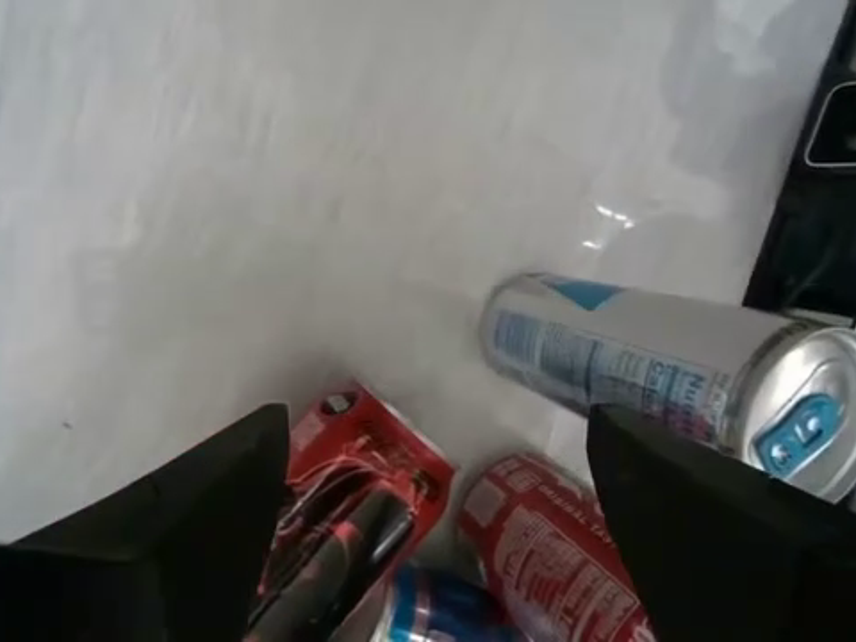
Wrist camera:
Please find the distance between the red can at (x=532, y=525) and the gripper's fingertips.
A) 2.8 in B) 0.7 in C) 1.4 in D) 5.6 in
D
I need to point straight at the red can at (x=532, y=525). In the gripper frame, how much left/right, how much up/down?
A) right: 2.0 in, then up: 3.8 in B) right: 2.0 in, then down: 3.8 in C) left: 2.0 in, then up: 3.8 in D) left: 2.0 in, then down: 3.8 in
B
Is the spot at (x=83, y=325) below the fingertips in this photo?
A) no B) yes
A
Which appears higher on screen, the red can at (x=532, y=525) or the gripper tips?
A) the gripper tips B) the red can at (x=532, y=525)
A
